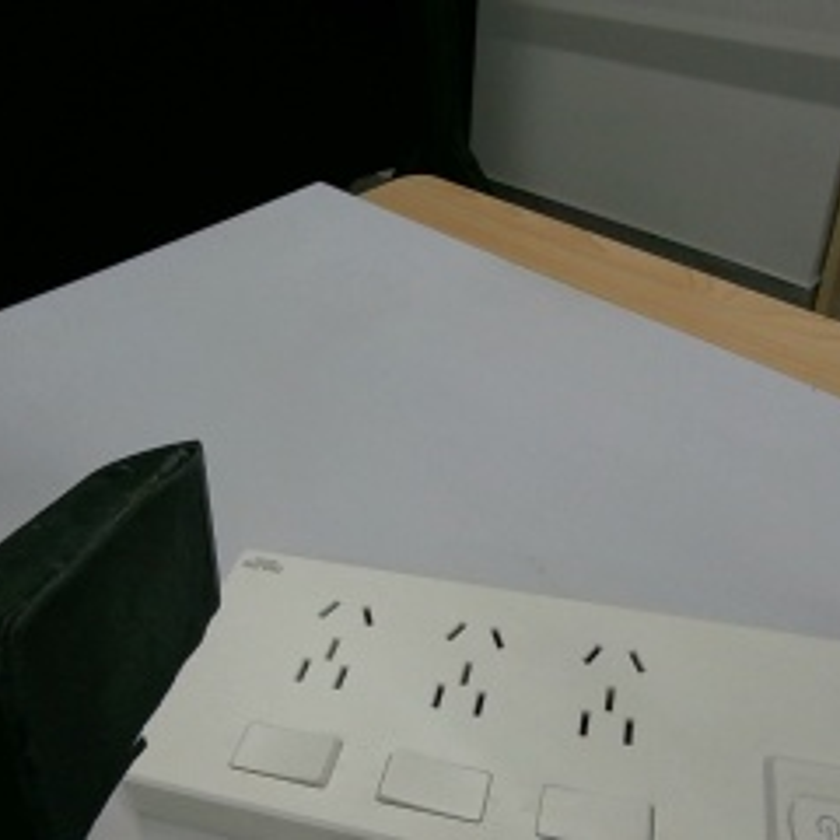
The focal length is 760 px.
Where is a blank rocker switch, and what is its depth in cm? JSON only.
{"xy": [285, 754], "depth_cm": 21.4}
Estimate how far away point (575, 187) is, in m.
1.636
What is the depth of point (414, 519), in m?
0.316
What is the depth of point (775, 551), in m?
0.294
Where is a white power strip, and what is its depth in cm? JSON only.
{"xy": [397, 708], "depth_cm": 22.4}
